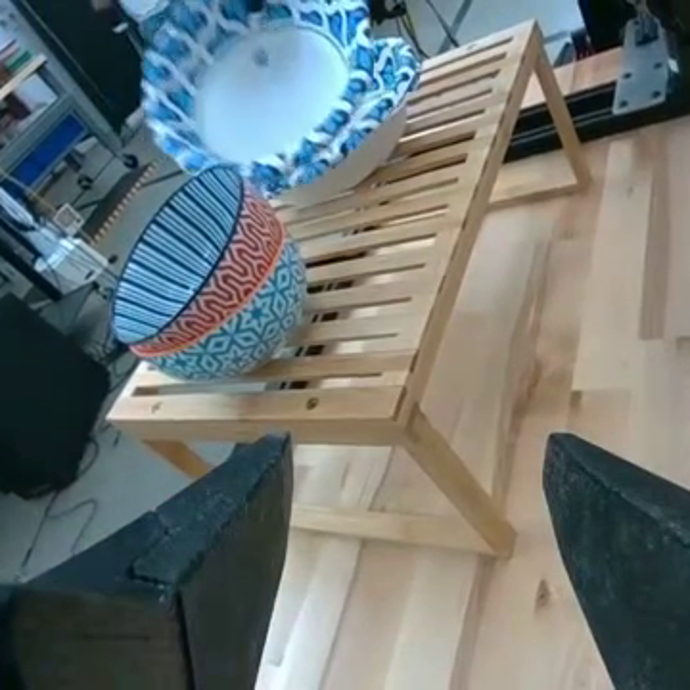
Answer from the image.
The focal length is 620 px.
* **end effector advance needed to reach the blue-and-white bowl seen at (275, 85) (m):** 0.43
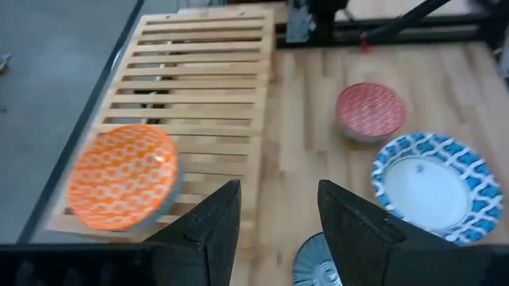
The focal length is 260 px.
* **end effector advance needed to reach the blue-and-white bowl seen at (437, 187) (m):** 0.29
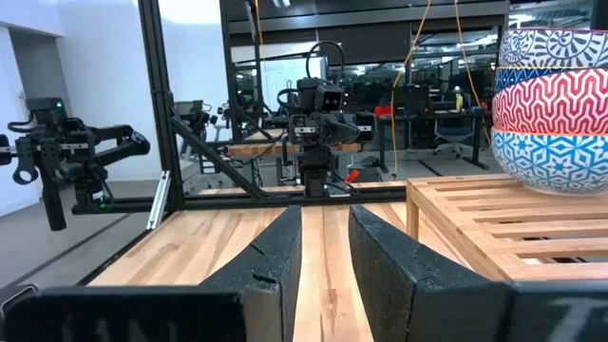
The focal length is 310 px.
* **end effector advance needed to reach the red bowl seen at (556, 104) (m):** 0.14
